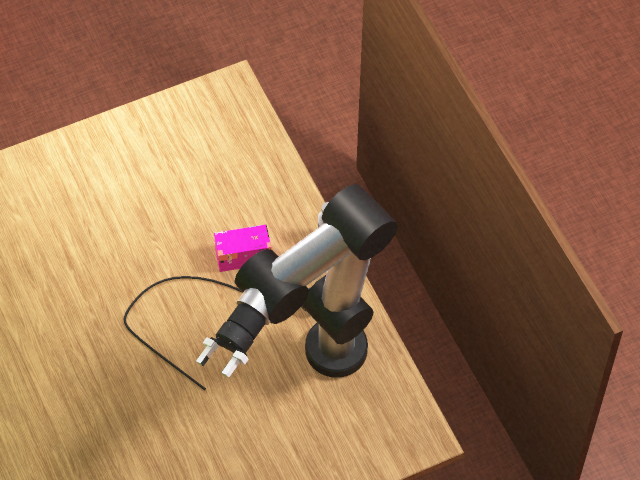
### Which is the more distant of point [395, 296] and the box at [240, 246]?
(1) the box at [240, 246]
(2) point [395, 296]
(2) point [395, 296]

### how far is it point [358, 349] to the box at [240, 246]
(1) 36 centimeters
(2) 26 centimeters
(1) 36 centimeters

### Looking at this photo, is point [247, 271] or point [252, 150] farther from where the picture was taken?
(1) point [252, 150]
(2) point [247, 271]
(1) point [252, 150]

